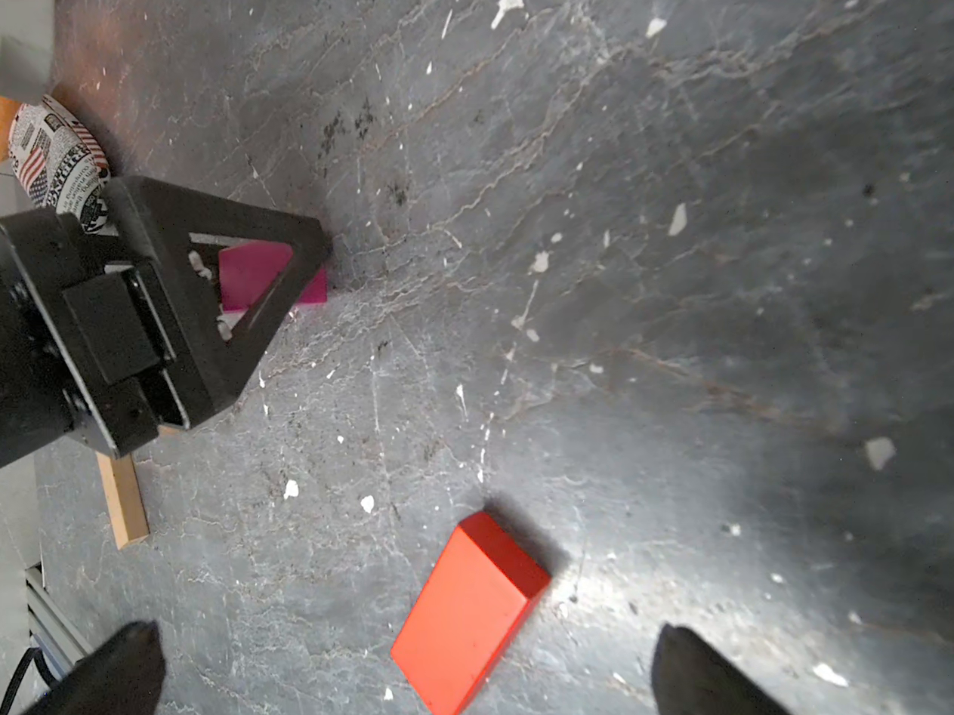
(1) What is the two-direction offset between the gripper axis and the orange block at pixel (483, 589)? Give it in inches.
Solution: Right: 0.8 inches; down: 1.5 inches
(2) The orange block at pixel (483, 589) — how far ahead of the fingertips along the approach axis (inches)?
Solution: 1.8 inches
